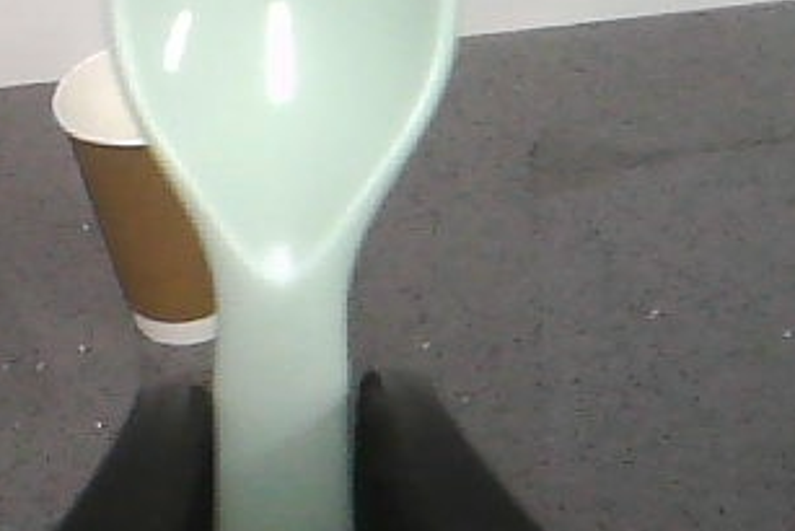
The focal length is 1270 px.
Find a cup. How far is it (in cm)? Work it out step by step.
Pixel: (159, 262)
Edge pixels: (76, 65), (193, 344)
Apparent span = √((193 − 76)² + (344 − 65)²) = 303 px
True span ≈ 14.5 cm
Depth = focal length × true span / apparent span = 1270 × 14.5 / 303 = 60.8 cm
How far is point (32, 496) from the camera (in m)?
0.55
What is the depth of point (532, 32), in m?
0.83
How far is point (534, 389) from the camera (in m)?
0.57
